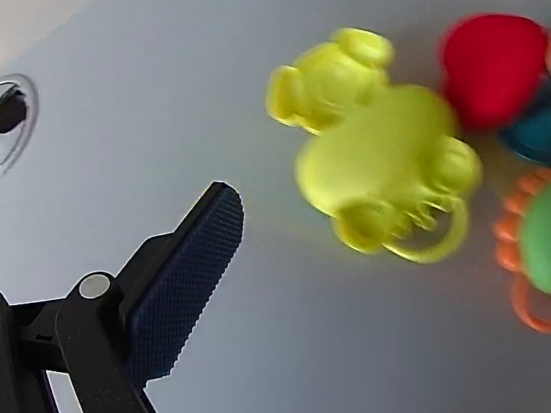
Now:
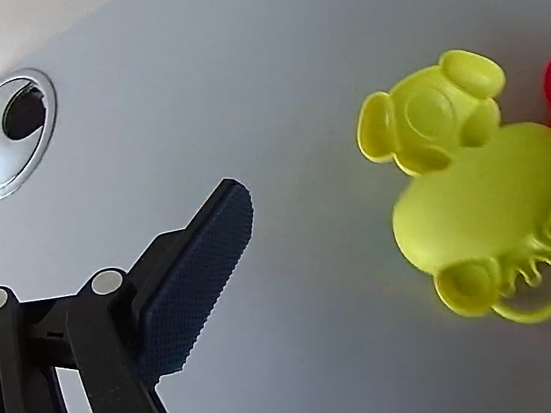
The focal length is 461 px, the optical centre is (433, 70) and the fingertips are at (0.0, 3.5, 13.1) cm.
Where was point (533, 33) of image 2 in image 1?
[437, 15]
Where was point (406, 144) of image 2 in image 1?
[308, 107]
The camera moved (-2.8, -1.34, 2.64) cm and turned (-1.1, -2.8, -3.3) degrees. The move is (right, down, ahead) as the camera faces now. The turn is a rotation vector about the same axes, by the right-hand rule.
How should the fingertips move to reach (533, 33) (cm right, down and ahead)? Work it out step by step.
Same point in image 1: (437, 15)
Lens distortion: small
Corrected for the turn = (437, 15) rotated by (1.1, 2.8, 3.3) degrees = (463, 7)
Disparity in x = 463 − 533 = -70 px
Pixels from centre = 463 − 433 = 30 px
Depth = (focal length × move right − pixels from centre × move ahead) ÷ disparity = (461 × (-2.8) − 30 × 2.64) ÷ (-70) = (-1290.8 − 79.2) ÷ (-70) = -1370 ÷ (-70) = 19.6 cm
Right of the camera ≈ 4.4 cm
Down from the camera ≈ -1.6 cm
Offset = (right, down, depth) − fingertips = (4.4, -1.6, 19.6) − (0.0, 3.5, 13.1) = (4.4, -5.1, 6.5) cm
Would the fingertips close on that exact spot? no
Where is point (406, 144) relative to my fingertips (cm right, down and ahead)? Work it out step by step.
Same point in image 1: (308, 107)
Lens distortion: small
Corrected for the turn = (308, 107) rotated by (1.1, 2.8, 3.3) degrees = (330, 91)
Disparity in x = 330 − 406 = -76 px
Pixels from centre = 330 − 433 = -103 px
Depth = (focal length × move right − pixels from centre × move ahead) ÷ disparity = (461 × (-2.8) − (-103) × 2.64) ÷ (-76) = (-1290.8 − (-271.92)) ÷ (-76) = -1018.88 ÷ (-76) = 13.4 cm
Right of the camera = (x − centre x) × depth ÷ focal length = (406 − 433) × 13.4 ÷ 461 = -0.8 cm
Down from the camera = (y − centre y) × depth ÷ focal length = (144 − 70) × 13.4 ÷ 461 = 2.2 cm
Offset = (right, down, depth) − fingertips = (-0.8, 2.2, 13.4) − (0.0, 3.5, 13.1) = (-0.8, -1.3, 0.3) cm
Would the fingertips close on that exact spot? maybe
